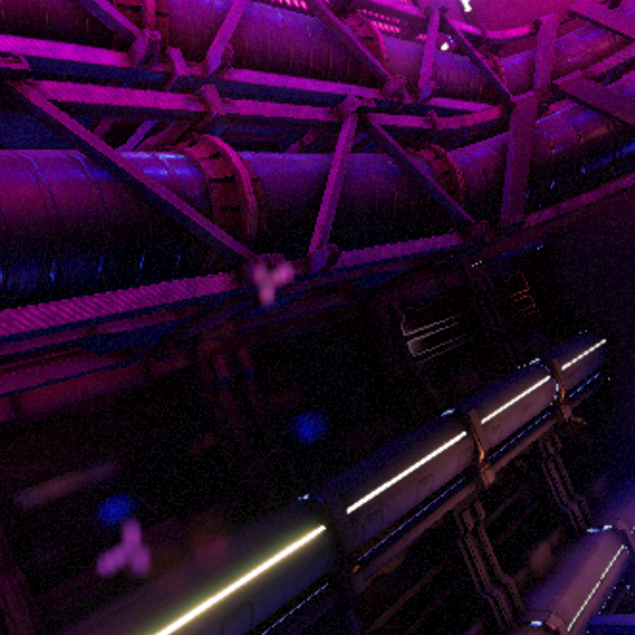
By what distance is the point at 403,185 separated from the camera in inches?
378

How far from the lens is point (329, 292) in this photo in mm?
11453

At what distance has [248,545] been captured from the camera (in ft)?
26.8

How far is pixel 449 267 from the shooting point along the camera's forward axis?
42.5ft

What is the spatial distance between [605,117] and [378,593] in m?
9.27

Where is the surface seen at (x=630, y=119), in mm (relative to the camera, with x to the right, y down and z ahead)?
(4881, -3063, 11518)

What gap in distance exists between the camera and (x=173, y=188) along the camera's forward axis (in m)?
6.06

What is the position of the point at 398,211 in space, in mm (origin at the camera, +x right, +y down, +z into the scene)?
(1066, -1450, 9486)

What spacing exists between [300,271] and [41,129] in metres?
3.33

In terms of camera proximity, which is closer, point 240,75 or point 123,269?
point 123,269

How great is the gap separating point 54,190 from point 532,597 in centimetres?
1382

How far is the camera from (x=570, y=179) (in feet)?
40.8

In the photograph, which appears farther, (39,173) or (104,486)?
(104,486)

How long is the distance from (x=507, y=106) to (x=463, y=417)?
582 cm

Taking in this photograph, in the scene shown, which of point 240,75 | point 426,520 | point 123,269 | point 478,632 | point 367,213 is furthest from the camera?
point 478,632

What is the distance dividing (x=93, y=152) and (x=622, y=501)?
18.3 metres

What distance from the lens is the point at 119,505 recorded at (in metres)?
8.17

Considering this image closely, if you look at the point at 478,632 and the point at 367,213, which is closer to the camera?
the point at 367,213

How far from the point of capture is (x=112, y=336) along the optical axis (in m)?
5.89

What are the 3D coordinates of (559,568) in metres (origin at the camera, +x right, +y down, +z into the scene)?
(5.71, 6.16, 15.41)

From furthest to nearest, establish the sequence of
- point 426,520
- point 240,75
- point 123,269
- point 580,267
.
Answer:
point 580,267 → point 426,520 → point 240,75 → point 123,269

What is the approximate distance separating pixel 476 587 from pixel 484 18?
17519mm

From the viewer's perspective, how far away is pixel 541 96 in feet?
39.3
